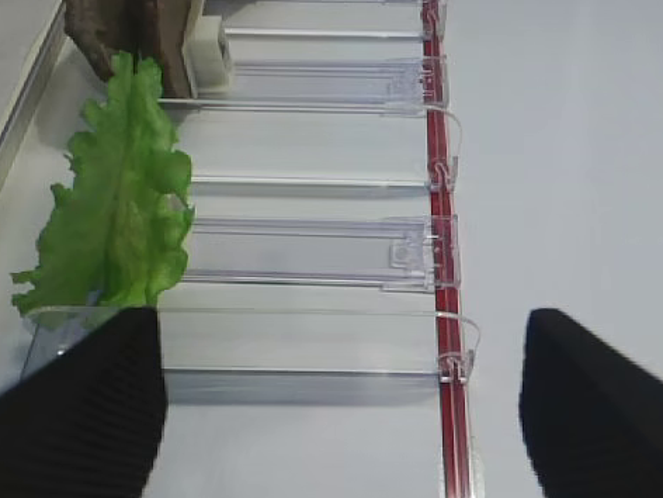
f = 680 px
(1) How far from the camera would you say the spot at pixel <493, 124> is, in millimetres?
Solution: 266 mm.
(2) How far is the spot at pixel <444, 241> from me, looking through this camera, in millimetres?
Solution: 237 mm.
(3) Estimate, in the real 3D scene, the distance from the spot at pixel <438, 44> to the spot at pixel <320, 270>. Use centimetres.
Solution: 12.4 cm.
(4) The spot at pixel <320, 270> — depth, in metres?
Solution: 0.233 m.
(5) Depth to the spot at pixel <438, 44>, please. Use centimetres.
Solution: 29.2 cm.
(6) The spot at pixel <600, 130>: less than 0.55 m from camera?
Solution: Yes.
